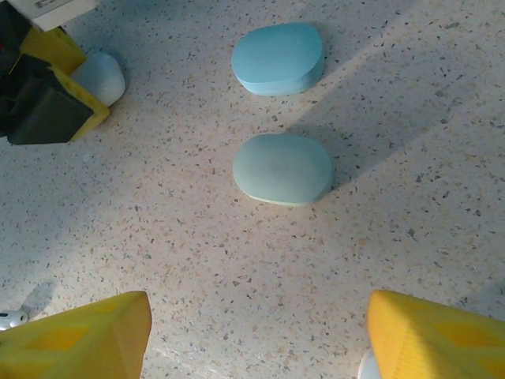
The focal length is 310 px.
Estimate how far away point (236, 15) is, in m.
0.237
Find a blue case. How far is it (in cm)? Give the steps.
Location: (277, 57)
Opposite edges: (231, 67), (323, 53)
Span in the image = √((323 − 231)² + (67 − 53)²) = 93 px
Actual span ≈ 5.9 cm
Depth = focal length × actual span ÷ span in the image = 310 × 5.9 ÷ 93 = 19.7 cm
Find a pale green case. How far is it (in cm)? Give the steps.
Location: (283, 168)
Opposite edges: (232, 169), (334, 169)
Span in the image = 334 − 232 = 102 px
Actual span ≈ 5.9 cm
Depth = focal length × actual span ÷ span in the image = 310 × 5.9 ÷ 102 = 17.9 cm
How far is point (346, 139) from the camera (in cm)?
19.4
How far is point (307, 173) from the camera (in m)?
0.172
